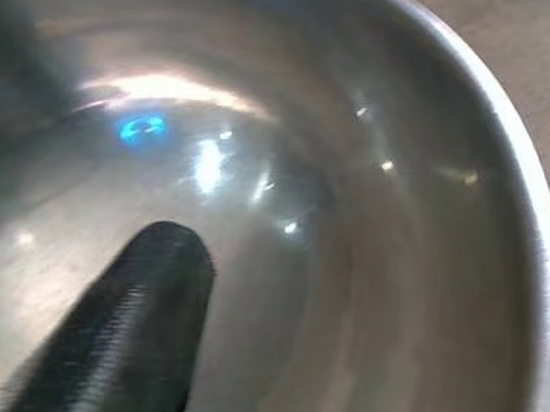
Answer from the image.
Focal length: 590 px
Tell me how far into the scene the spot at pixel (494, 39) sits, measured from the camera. 7.7 inches.
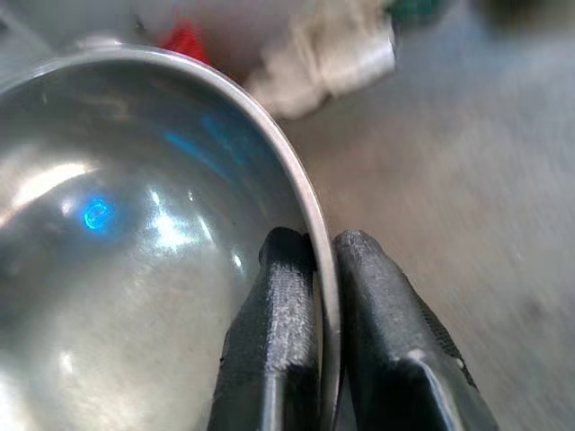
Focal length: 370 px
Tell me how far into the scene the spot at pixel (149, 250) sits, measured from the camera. 5.3 inches.
